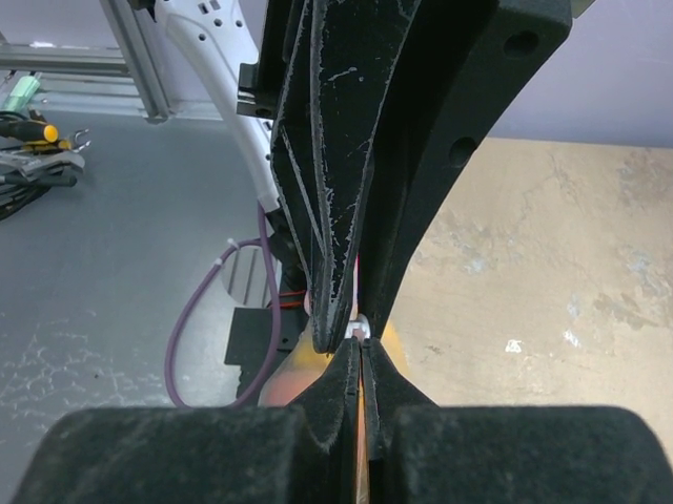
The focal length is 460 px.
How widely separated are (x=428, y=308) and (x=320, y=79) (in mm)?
440

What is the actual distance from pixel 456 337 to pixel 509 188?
0.798 feet

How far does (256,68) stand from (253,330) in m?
0.373

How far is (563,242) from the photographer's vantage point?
0.566 metres

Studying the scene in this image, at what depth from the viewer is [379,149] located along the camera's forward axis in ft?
0.442

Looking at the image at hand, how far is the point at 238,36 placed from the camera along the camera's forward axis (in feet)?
1.284

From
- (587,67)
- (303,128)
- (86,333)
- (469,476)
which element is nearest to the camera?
(469,476)

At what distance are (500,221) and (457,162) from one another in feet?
1.614

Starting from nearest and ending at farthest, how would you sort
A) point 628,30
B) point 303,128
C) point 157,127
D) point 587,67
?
point 303,128 → point 628,30 → point 587,67 → point 157,127

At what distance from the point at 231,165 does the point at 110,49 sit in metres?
0.337

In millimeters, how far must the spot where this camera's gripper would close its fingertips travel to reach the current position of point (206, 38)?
333

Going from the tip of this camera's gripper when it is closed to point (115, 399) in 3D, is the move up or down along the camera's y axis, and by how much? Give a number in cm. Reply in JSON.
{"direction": "down", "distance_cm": 11.8}

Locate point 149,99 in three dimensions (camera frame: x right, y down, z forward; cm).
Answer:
(-26.5, -21.8, 66.9)

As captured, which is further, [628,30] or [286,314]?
[628,30]

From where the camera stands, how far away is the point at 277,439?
0.108ft

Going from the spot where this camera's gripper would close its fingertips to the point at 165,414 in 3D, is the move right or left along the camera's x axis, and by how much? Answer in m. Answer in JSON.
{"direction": "left", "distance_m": 0.021}

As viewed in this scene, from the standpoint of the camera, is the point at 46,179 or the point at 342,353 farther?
the point at 46,179

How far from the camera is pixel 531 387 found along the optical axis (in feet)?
1.523

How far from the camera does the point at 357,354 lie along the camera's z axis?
114 mm

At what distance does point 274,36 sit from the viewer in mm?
142

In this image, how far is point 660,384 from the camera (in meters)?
0.461

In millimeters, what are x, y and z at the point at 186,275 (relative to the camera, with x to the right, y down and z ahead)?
(-172, 28, 541)

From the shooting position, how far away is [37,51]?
80.1 cm

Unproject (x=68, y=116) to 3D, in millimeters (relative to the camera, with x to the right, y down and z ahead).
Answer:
(-391, -200, 695)

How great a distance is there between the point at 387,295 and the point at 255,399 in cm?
34.5

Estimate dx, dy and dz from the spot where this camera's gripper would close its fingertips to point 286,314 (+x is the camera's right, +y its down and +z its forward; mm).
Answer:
(-62, 41, 359)

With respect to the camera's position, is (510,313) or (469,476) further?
(510,313)
